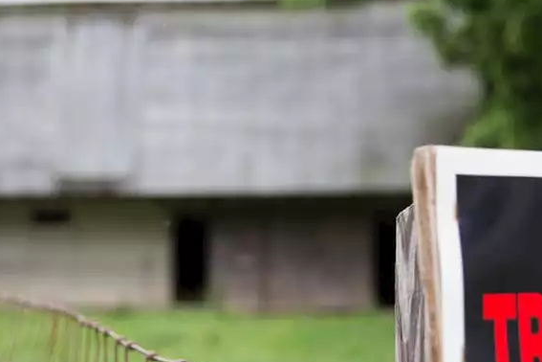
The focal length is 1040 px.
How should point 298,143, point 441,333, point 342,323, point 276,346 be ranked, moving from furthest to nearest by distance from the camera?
1. point 298,143
2. point 342,323
3. point 276,346
4. point 441,333

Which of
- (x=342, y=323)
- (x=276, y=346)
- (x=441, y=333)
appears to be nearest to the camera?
(x=441, y=333)

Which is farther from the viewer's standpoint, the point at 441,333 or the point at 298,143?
the point at 298,143

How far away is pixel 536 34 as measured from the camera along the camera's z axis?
10214 mm

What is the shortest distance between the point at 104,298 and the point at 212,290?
1990 mm

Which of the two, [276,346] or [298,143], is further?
[298,143]

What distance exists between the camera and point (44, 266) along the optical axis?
19121 millimetres

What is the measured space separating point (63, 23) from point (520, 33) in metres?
9.95

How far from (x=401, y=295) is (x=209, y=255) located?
17.6 m

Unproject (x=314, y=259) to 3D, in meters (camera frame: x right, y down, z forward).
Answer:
(0.76, 1.38, 18.41)

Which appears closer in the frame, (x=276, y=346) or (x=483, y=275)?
(x=483, y=275)

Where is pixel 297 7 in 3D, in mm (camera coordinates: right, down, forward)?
(407, -2617, 15745)

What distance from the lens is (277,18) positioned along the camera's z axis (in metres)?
17.3

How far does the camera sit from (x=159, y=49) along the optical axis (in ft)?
57.9

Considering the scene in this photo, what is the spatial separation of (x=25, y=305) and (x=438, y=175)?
2.30 meters

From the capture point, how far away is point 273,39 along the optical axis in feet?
57.0

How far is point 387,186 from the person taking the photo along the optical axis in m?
17.1

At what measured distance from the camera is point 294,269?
18344 mm

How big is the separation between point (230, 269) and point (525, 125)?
29.9 feet

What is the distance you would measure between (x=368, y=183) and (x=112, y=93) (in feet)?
15.1

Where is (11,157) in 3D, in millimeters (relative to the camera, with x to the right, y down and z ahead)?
(-4458, -403, 18212)

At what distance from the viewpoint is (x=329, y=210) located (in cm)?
1841

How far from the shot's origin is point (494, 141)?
36.1 ft
